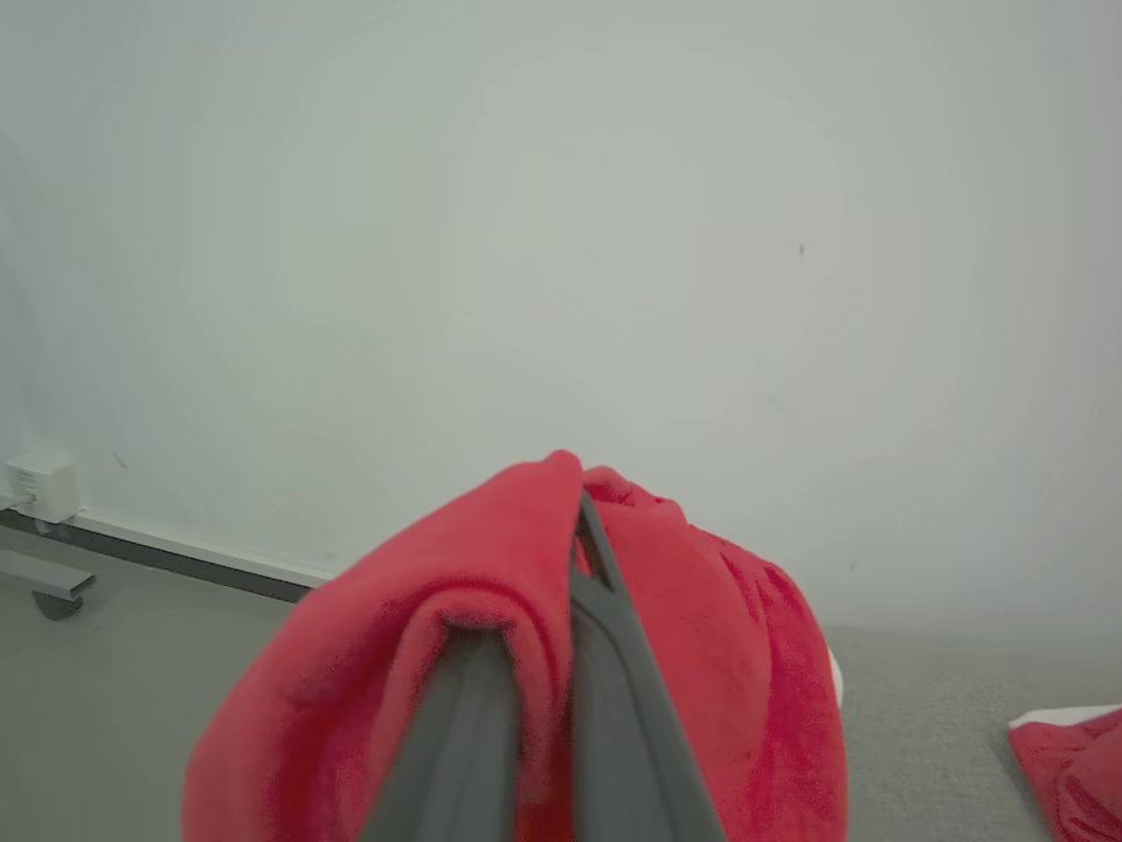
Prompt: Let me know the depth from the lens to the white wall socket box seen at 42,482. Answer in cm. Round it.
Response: ~85 centimeters.

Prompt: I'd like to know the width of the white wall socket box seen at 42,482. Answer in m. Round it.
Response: ~0.10 meters.

